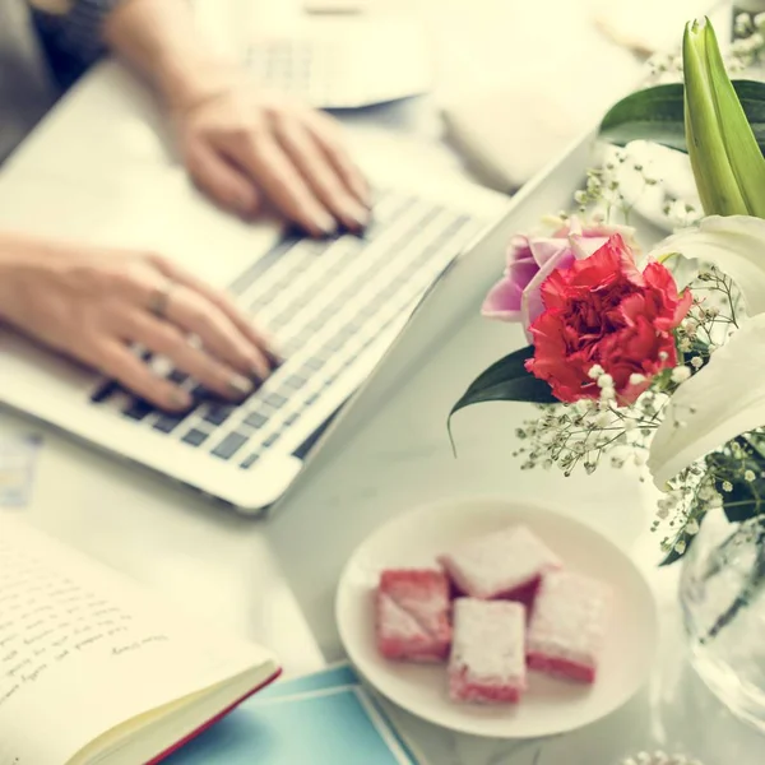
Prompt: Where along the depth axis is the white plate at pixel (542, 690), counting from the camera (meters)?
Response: 0.877 meters

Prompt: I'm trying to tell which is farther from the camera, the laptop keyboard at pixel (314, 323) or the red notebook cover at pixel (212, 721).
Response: the laptop keyboard

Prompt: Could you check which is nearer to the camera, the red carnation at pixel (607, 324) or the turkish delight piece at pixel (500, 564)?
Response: the red carnation

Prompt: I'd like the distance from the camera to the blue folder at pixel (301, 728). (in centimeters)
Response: 86.1 centimeters

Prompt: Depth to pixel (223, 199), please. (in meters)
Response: 1.167 meters

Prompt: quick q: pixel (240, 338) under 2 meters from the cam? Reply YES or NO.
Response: YES

